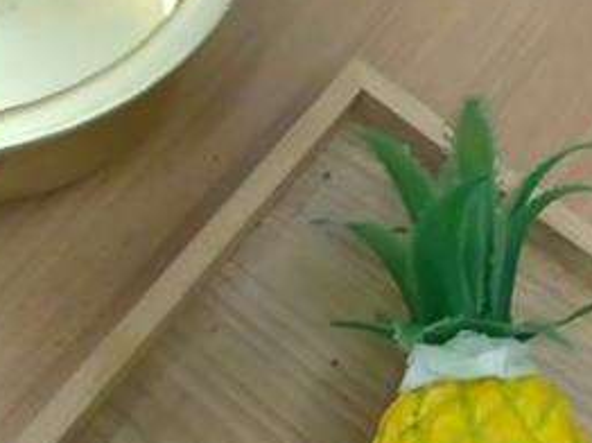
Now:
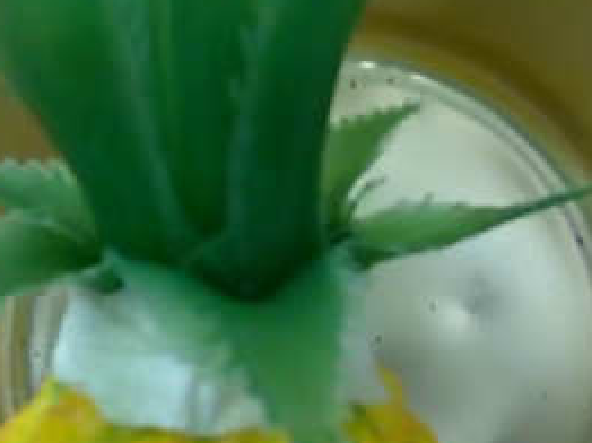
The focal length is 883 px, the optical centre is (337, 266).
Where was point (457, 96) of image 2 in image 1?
out of view
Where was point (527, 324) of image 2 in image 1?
out of view
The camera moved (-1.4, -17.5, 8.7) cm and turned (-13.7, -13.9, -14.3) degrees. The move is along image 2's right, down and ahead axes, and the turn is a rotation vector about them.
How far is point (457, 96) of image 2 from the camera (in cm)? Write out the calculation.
In image 1: out of view, so can't triangulate
Estimated depth ≈ 17.4 cm
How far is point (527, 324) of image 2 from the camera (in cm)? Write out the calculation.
In image 1: out of view, so can't triangulate
Estimated depth ≈ 17.0 cm
